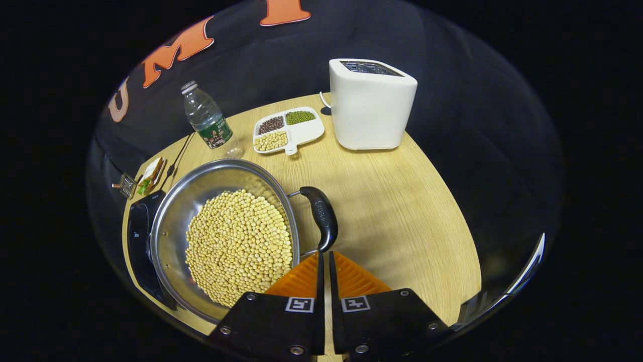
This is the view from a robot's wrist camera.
Q1. What depth does the camera see pixel column 378, row 92 at in millimetres? Roughly is fine. Write numbers in words.
A1. One hundred fifty-seven millimetres

Q2. Depth reading at pixel column 202, row 282 in millimetres? Roughly is fine. Write numbers in words.
A2. One hundred sixty-three millimetres

Q3. I need to know which is nearer the camera, pixel column 384, row 245 or pixel column 290, row 284.
A3. Pixel column 290, row 284

